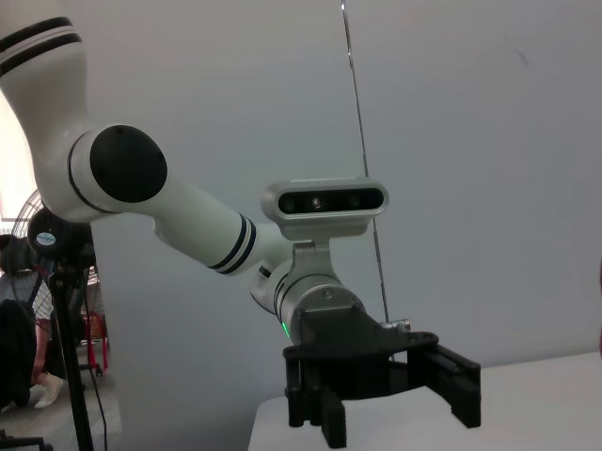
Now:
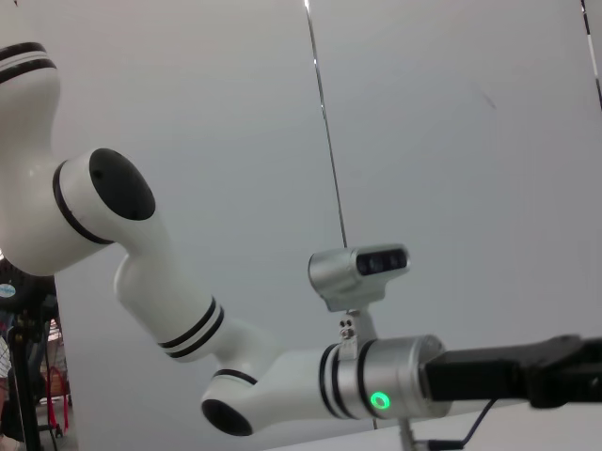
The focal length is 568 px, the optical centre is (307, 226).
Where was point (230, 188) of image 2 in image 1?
[257, 145]
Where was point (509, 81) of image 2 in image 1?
[543, 35]
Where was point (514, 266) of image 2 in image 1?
[540, 225]
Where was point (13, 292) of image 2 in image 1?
[53, 241]
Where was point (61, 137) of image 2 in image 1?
[94, 94]
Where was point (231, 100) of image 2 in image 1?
[258, 56]
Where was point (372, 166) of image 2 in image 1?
[398, 124]
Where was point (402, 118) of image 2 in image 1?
[430, 75]
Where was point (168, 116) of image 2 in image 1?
[197, 73]
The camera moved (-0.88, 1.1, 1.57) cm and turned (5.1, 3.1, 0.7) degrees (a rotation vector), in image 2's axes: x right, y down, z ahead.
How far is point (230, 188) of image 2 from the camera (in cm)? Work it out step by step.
Match in image 1: (257, 145)
Lens distortion: small
Corrected for the turn = (257, 145) rotated by (-5.1, -3.1, -0.7) degrees = (226, 197)
Shift in y = 197 - 188 = 9 px, too small to triangulate
Depth by eye: about 78.8 cm
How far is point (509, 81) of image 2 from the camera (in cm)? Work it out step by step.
Match in image 1: (543, 35)
Lens distortion: small
Corrected for the turn = (543, 35) rotated by (-5.1, -3.1, -0.7) degrees = (500, 90)
Shift in x = 500 - 509 = -9 px, too small to triangulate
Depth by eye: about 82.2 cm
